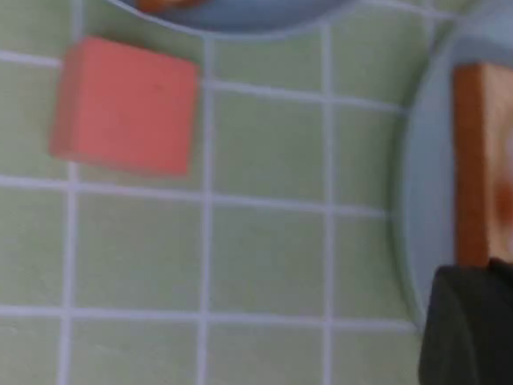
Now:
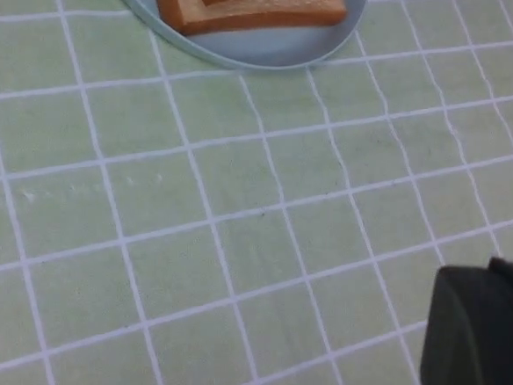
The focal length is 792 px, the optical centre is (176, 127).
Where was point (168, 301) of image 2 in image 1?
out of view
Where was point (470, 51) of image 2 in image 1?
out of view
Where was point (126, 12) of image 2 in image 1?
[408, 323]
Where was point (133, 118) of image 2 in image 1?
out of view
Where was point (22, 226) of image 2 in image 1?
out of view
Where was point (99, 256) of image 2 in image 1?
out of view
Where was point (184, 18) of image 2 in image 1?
hidden
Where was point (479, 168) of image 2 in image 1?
out of view
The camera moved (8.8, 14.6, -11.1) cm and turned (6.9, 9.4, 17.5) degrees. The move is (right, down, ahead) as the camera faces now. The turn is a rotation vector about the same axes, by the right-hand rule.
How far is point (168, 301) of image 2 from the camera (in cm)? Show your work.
In image 1: out of view, so can't triangulate
Estimated depth ≈ 36.7 cm
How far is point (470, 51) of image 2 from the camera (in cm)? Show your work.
In image 1: out of view, so can't triangulate
Estimated depth ≈ 53.1 cm
